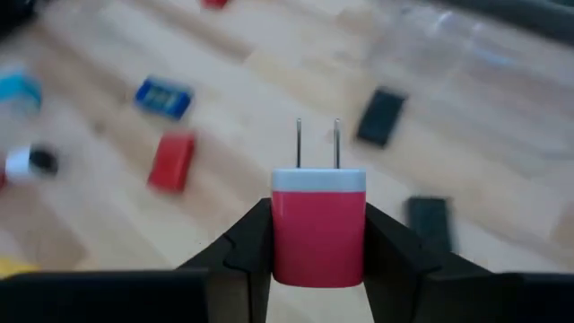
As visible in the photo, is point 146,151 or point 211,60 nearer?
point 146,151

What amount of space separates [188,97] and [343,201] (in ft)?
1.018

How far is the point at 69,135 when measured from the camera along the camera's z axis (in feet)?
1.178

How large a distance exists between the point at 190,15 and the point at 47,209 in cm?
31.3

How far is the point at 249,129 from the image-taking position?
331 mm

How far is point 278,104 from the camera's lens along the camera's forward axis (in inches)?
13.40

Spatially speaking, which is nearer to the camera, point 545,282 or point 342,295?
point 545,282

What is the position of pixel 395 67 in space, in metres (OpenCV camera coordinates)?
(0.129, -0.113, 0.342)

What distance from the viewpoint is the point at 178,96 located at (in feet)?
1.134

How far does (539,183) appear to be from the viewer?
10.61 inches

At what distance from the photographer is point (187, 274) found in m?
0.036

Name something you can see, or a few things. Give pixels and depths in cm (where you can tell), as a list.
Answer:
- red charger plug [319,223]: 8.4 cm
- prongs [337,145]

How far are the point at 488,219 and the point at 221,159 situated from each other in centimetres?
26.7

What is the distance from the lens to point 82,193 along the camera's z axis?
1.059 ft

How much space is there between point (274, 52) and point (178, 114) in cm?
14.5

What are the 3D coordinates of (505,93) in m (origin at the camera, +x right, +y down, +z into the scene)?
(0.236, -0.075, 0.311)

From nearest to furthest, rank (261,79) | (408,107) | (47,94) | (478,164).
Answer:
1. (478,164)
2. (408,107)
3. (261,79)
4. (47,94)

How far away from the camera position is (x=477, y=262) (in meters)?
0.249
